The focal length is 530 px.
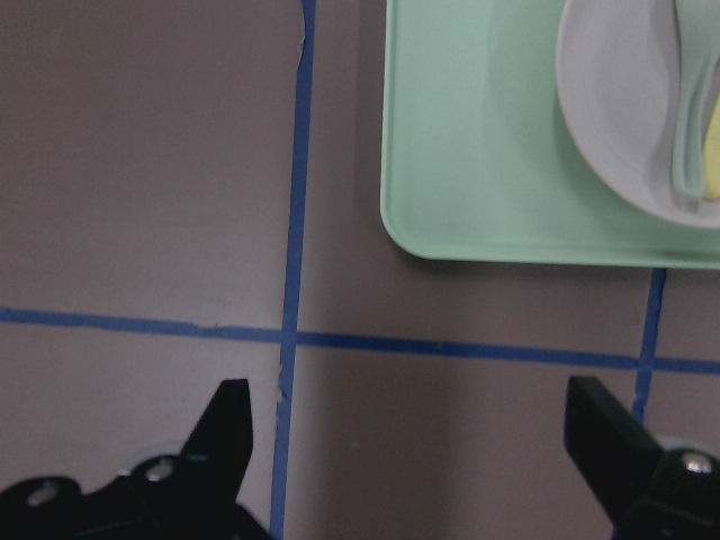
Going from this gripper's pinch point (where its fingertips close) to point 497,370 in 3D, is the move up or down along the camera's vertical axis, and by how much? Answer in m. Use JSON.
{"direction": "down", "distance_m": 0.030}

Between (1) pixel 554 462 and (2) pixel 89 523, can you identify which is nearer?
(2) pixel 89 523

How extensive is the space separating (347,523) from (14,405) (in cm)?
24.1

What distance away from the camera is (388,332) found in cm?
34.9

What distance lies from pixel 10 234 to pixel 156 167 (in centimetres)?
10.7

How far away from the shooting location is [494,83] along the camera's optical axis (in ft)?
1.08

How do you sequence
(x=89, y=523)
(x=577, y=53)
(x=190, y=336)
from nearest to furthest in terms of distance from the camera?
(x=89, y=523) < (x=577, y=53) < (x=190, y=336)

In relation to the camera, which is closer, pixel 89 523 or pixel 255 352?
pixel 89 523

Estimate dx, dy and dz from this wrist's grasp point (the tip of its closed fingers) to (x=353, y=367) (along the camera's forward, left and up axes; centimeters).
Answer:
(19.2, 2.2, -2.8)

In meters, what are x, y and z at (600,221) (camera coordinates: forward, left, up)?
(0.338, -0.148, 0.030)

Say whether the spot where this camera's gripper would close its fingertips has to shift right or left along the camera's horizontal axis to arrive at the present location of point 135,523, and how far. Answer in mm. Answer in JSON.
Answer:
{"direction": "left", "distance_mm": 51}

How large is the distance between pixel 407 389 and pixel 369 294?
0.07 meters

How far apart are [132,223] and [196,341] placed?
0.288 ft

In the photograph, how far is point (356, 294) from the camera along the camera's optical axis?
34.6cm

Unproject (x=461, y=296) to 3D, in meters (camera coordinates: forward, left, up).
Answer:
(0.346, -0.061, -0.019)

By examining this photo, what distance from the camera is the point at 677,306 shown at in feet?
1.14

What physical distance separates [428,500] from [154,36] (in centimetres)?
35.3

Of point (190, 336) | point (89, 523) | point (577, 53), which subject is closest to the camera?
point (89, 523)

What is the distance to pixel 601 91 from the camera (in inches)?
12.95

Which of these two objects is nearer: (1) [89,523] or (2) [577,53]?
(1) [89,523]

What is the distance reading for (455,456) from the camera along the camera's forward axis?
358 millimetres

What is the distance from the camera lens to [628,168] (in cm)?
33.4

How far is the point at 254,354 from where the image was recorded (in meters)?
0.35

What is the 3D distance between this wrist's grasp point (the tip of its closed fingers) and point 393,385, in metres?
0.20

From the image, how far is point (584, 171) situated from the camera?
0.34m

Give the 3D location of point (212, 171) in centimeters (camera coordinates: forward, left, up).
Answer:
(33.8, 10.1, 6.2)

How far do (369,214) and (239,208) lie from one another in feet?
0.28
